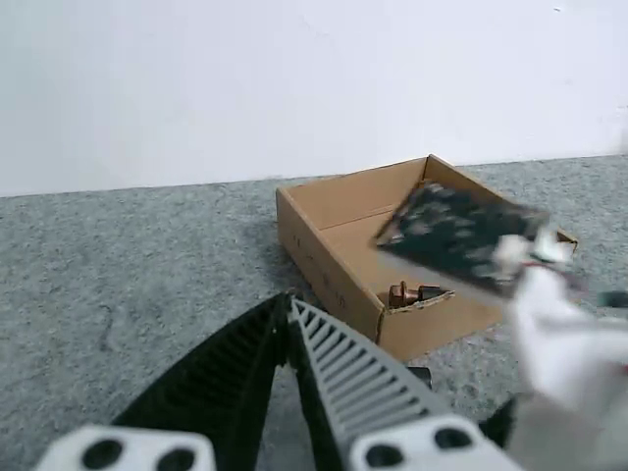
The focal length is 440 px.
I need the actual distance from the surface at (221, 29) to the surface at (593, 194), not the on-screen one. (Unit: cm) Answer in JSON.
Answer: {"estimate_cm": 38.7}
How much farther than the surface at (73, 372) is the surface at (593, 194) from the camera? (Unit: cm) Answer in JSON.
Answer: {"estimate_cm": 17.7}
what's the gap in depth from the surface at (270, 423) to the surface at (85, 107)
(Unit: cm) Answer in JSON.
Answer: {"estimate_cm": 17.7}
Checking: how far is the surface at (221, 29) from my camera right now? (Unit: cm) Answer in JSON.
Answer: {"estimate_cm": 39.2}
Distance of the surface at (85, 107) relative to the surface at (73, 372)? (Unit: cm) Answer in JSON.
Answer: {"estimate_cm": 25.8}
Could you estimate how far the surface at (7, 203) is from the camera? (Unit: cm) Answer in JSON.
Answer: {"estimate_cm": 42.9}
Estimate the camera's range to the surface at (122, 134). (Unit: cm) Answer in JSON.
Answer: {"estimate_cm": 42.8}
